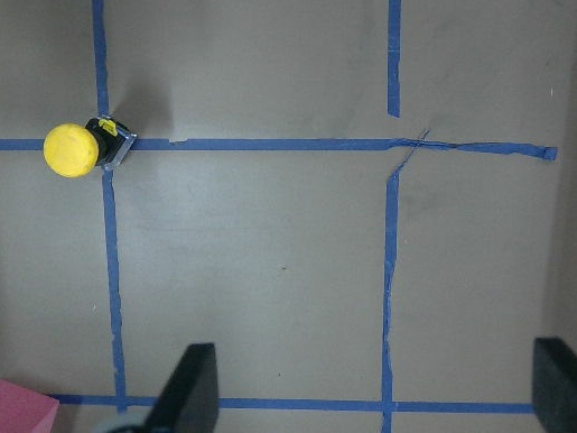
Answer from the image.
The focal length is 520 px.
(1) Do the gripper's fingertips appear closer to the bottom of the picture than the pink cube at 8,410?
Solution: No
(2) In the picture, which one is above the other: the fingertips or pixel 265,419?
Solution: The fingertips
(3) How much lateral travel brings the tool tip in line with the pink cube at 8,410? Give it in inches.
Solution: Left 11.5 inches
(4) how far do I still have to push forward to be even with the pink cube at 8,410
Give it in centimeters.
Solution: 26.1 centimeters
